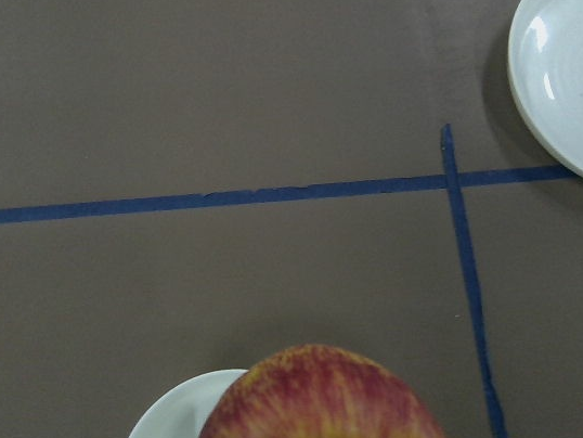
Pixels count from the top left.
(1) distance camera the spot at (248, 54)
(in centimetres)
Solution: 35.9 centimetres.
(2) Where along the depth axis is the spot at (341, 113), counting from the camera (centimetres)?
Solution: 35.2 centimetres.
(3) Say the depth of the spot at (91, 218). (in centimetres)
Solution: 33.1 centimetres.
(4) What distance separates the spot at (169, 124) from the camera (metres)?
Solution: 0.346 metres.
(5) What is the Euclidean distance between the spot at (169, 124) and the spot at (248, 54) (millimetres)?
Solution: 75 millimetres.
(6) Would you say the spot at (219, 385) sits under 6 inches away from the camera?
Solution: No.
